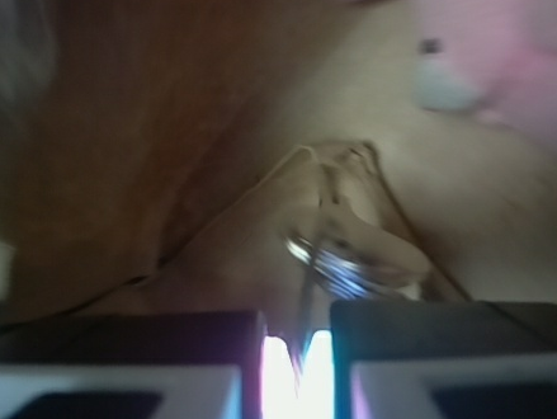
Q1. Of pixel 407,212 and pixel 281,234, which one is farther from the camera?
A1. pixel 281,234

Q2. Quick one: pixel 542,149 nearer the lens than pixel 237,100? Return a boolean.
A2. true

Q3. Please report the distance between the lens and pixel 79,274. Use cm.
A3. ~12.6 cm

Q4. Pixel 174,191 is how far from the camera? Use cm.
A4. ~15.5 cm

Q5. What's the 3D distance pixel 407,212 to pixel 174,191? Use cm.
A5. ~8.3 cm

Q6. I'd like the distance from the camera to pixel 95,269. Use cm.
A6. ~13.2 cm

